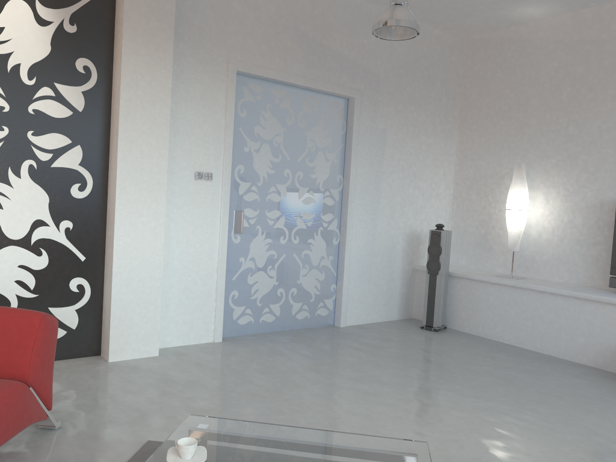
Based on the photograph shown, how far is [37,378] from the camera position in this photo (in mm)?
2632

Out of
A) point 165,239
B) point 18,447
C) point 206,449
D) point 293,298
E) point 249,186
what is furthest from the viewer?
point 293,298

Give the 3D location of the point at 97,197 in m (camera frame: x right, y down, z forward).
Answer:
(-1.64, -0.26, 4.16)

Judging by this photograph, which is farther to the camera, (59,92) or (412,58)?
(412,58)

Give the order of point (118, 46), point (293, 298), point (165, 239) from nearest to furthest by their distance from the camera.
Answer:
1. point (118, 46)
2. point (165, 239)
3. point (293, 298)

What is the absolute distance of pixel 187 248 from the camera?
4653mm

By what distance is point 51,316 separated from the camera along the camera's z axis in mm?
2771

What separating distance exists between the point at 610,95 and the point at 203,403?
15.8 feet

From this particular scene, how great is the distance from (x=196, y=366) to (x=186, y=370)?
0.41ft

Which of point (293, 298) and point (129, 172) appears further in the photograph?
point (293, 298)

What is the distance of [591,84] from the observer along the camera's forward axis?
5.47 metres

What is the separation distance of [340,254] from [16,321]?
3650 mm

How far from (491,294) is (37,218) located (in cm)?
437

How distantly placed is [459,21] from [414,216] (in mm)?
2284

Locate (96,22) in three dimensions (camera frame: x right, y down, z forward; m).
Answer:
(-1.61, -1.59, 4.06)

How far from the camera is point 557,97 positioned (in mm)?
5741

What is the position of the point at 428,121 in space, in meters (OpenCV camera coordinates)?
(1.45, -1.32, 6.42)

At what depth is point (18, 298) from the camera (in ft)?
12.7

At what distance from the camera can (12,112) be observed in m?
3.77

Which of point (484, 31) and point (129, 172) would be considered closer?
point (129, 172)

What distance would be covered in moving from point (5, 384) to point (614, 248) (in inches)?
198

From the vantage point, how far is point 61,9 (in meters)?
3.90

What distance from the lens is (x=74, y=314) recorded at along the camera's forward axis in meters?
4.13
